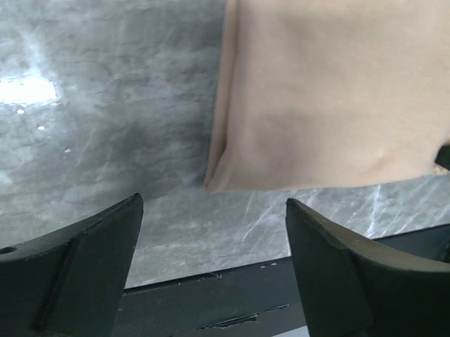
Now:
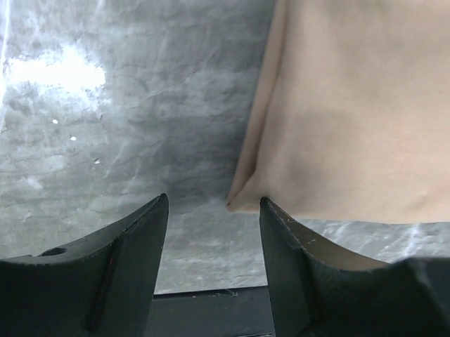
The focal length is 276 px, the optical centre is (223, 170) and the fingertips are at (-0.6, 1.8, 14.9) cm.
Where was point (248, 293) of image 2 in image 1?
[232, 274]
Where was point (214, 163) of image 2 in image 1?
[183, 143]
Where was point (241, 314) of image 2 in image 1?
[228, 297]
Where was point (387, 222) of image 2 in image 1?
[351, 185]
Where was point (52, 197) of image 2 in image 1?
[24, 191]
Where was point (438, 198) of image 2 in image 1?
[394, 157]
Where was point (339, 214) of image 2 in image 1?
[306, 182]
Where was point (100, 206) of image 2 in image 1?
[74, 196]
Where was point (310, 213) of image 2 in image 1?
[279, 183]
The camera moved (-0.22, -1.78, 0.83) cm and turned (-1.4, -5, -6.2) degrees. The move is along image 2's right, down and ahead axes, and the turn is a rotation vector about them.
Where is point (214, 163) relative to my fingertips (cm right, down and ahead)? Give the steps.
Match in image 1: (183, 143)
Lens distortion: small
Corrected for the turn = (183, 143) rotated by (1.4, 5, 6.2) degrees = (211, 134)
Disparity in y = 134 - 163 = -29 px
Pixels from centre = 134 - 170 = -36 px
Depth = (focal length · move down - pixels from centre · move ahead) / disparity = (276 · (-1.78) - (-36) · 0.83) / (-29) = (-491.28 - (-29.88)) / (-29) = -461.4 / (-29) = 15.9 cm
Right of the camera = (x - centre x) · depth / focal length = (214 - 223) · 15.9 / 276 = -0.5 cm
Down from the camera = (y - centre y) · depth / focal length = (163 - 170) · 15.9 / 276 = -0.4 cm
Offset = (right, down, depth) - fingertips = (-0.5, -0.4, 15.9) - (-0.6, 1.8, 14.9) = (0.1, -2.2, 1.0) cm
If I closed now, would that point be between the fingertips? no
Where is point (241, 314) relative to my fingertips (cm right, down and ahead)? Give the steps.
Match in image 1: (228, 297)
Lens distortion: small
Corrected for the turn = (228, 297) rotated by (1.4, 5, 6.2) degrees = (239, 290)
Disparity in y = 290 - 314 = -24 px
Pixels from centre = 290 - 170 = 120 px
Depth = (focal length · move down - pixels from centre · move ahead) / disparity = (276 · (-1.78) - 120 · 0.83) / (-24) = (-491.28 - 99.6) / (-24) = -590.88 / (-24) = 24.6 cm
Right of the camera ≈ 1.6 cm
Down from the camera ≈ 13.0 cm
Offset = (right, down, depth) - fingertips = (1.6, 13.0, 24.6) - (-0.6, 1.8, 14.9) = (2.2, 11.2, 9.7) cm
If I closed now, would that point be between the fingertips? no
